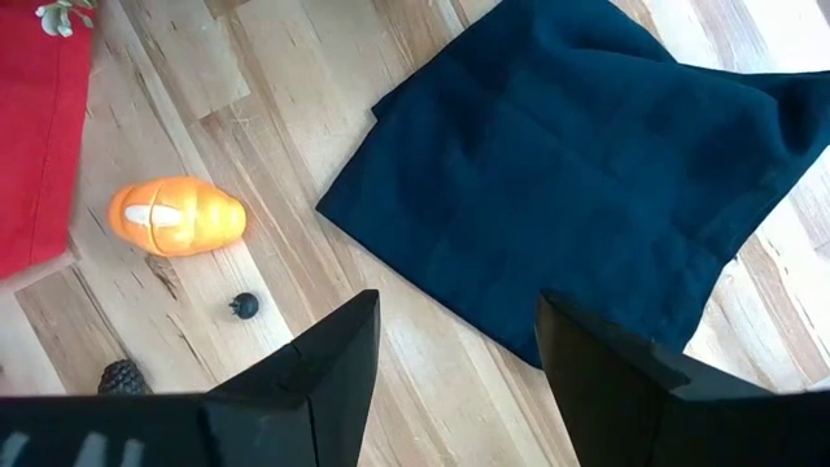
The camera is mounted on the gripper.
[INFO] sideways and up-down fingertip shift to the navy cloth located at (575, 166) (millimetres; use signs: + is right and down): [78, -7]
[INFO] the navy cloth located at (575, 166) forward separation from the fingertips along the tool axis (millimetres): 149
